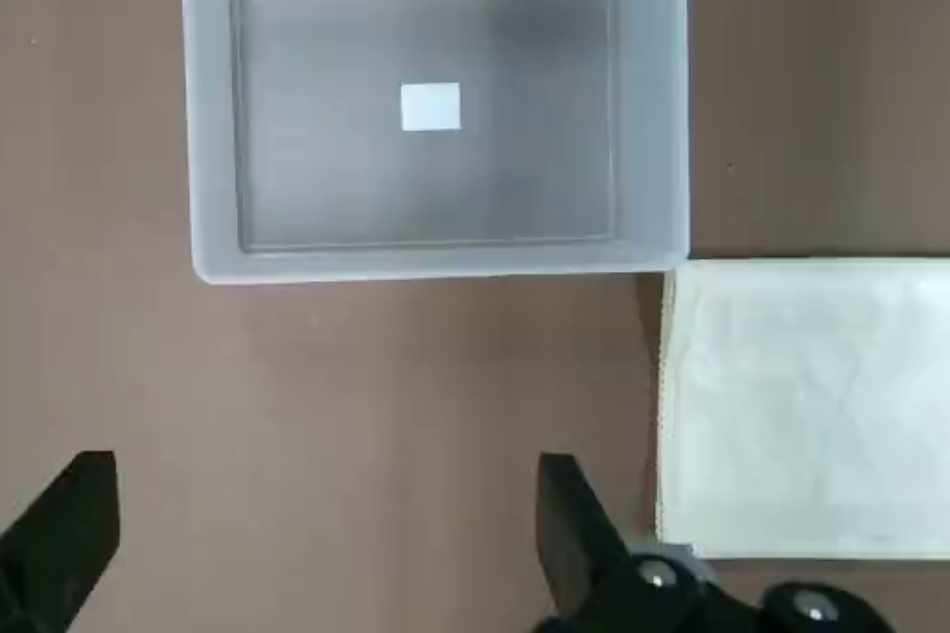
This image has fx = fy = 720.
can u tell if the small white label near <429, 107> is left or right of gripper Confirmed: right.
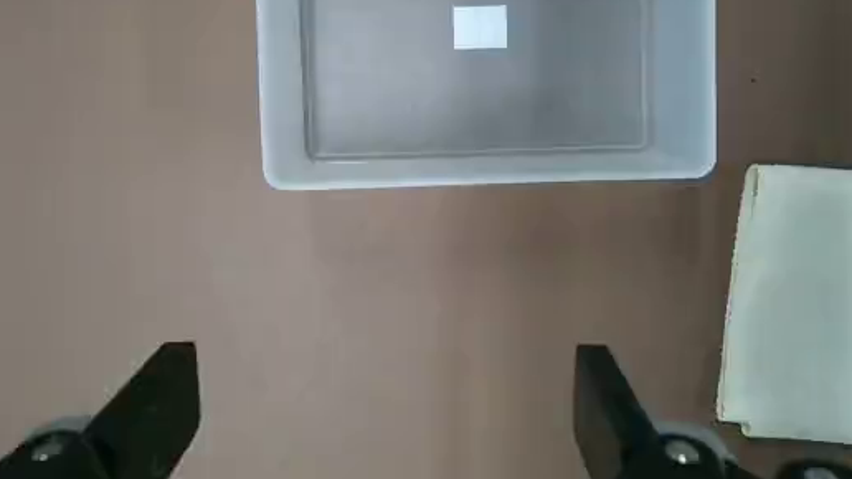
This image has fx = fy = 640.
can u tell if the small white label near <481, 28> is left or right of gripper Confirmed: right.
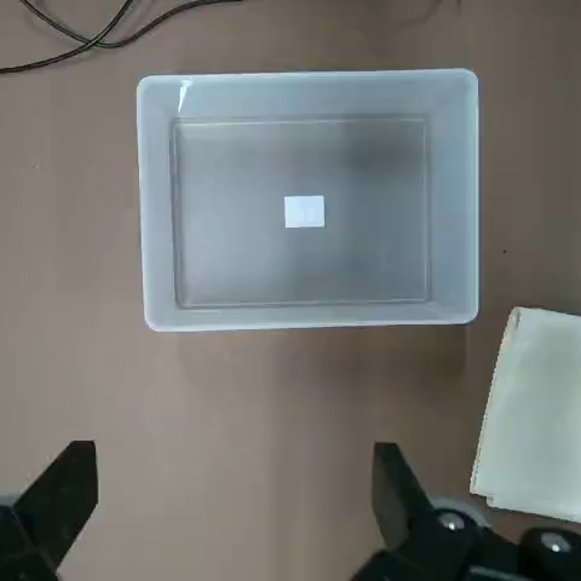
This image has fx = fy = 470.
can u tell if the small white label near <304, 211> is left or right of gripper Confirmed: right.
